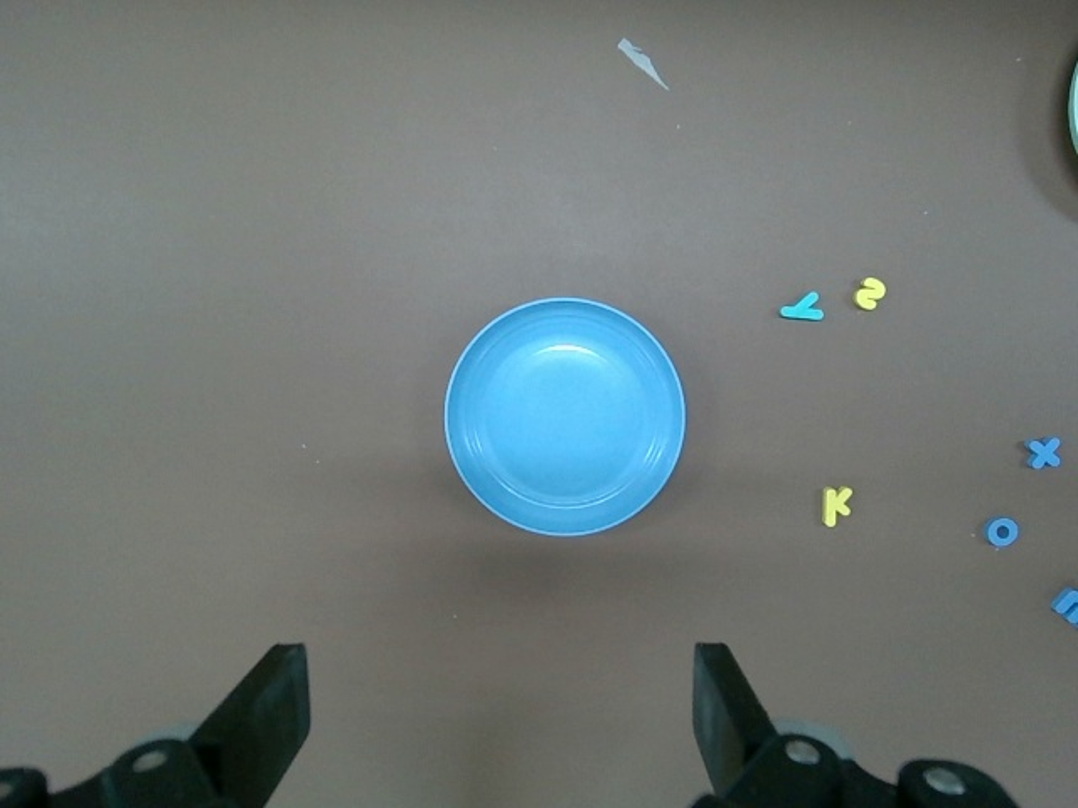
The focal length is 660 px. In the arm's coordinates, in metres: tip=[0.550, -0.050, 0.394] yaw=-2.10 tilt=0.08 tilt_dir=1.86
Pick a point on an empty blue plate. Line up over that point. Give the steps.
Empty blue plate: at (566, 416)
Spot straight below the gripper: (558, 415)
Error right in the picture ≈ 0.007 m
Error up in the picture ≈ 0.000 m
Picture right, in the arm's axes = (cos(yaw), sin(yaw)) = (cos(-2.10), sin(-2.10)) = (-0.505, -0.863)
Picture up, in the arm's axes = (-sin(yaw), cos(yaw)) = (0.863, -0.505)
Move = error right × picture right + error up × picture up = 0.007 × (-0.505, -0.863) + 0.000 × (0.863, -0.505) = (-0.004, -0.006) m
Target = tip + move = (0.550, -0.050) + (-0.004, -0.006) = (0.546, -0.056) m
Length of the move = √((-0.004)² + (-0.006)²) = 0.007 m
Already lined up (within 0.02 m)? 0.007 < 0.02, so yes
